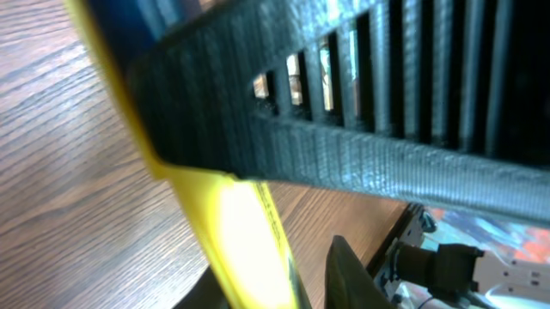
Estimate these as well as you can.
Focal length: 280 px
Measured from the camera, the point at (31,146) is twenty-two centimetres away.
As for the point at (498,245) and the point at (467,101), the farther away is the point at (498,245).
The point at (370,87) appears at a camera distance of four centimetres.
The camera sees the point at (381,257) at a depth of forty-nine centimetres.
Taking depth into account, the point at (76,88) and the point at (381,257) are fifty centimetres apart.
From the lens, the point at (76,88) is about twenty-four centimetres away.
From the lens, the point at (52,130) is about twenty-three centimetres away.
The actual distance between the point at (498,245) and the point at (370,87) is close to one hundred eighteen centimetres.
